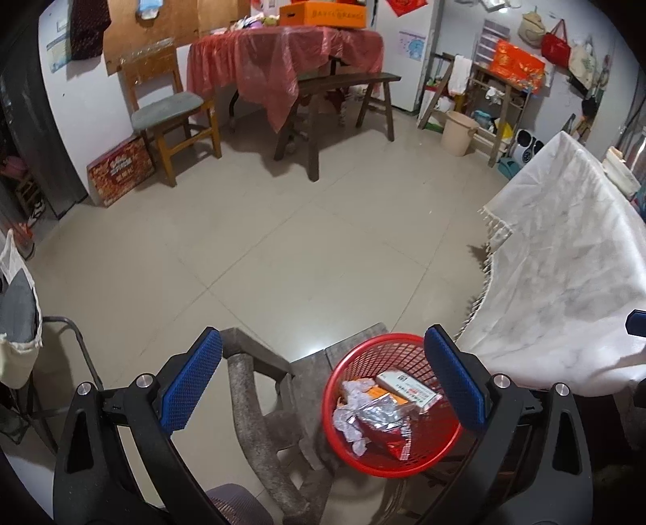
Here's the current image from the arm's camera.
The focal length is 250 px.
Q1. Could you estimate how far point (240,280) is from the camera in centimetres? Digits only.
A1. 86.2

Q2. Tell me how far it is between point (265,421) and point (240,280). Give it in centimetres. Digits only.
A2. 68.2

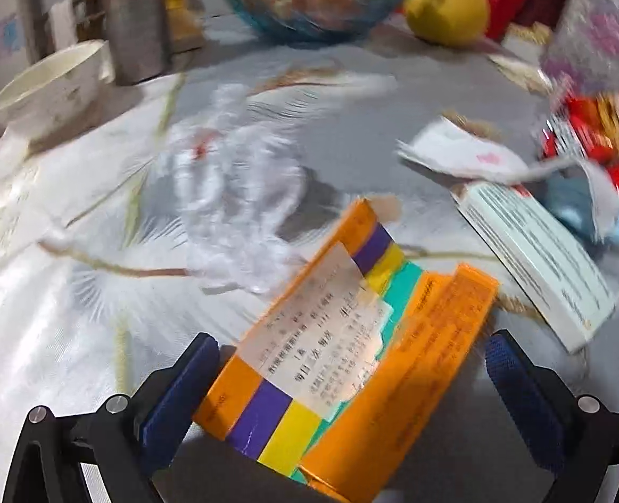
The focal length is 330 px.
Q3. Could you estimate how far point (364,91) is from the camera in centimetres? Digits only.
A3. 24.4

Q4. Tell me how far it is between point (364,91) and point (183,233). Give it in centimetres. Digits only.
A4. 18.7

